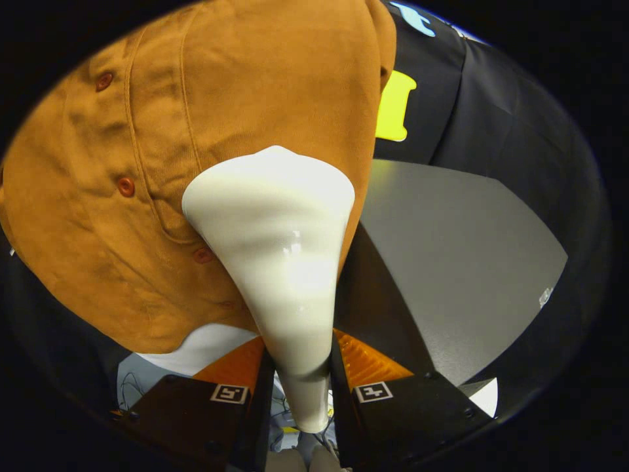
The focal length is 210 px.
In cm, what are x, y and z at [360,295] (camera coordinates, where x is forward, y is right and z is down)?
(19.2, 4.3, 6.4)

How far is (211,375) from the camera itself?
0.065 m

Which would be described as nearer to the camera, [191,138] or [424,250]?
[191,138]

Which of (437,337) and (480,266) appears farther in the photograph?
(480,266)

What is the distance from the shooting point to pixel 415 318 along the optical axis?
12.0 cm

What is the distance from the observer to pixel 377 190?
0.227 m

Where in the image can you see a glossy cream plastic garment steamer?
(278, 250)

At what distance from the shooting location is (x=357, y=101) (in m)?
0.114

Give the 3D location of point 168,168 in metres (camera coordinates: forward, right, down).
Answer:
(0.098, -0.084, -0.047)

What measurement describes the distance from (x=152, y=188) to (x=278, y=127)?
0.288 feet

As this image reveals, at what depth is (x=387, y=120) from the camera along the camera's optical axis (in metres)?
0.607

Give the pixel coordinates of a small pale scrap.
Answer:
(545, 296)

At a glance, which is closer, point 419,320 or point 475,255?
point 419,320

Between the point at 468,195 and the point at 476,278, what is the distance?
196mm

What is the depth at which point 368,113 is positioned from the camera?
12.0 cm

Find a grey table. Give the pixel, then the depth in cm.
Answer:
[461, 261], 16.4 cm

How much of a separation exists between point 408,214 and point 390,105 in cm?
62.1

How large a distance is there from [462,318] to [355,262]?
0.374ft

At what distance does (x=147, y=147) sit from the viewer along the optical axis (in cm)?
8.8

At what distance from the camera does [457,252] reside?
0.566 feet

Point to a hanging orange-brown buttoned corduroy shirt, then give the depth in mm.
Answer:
(173, 131), 89 mm
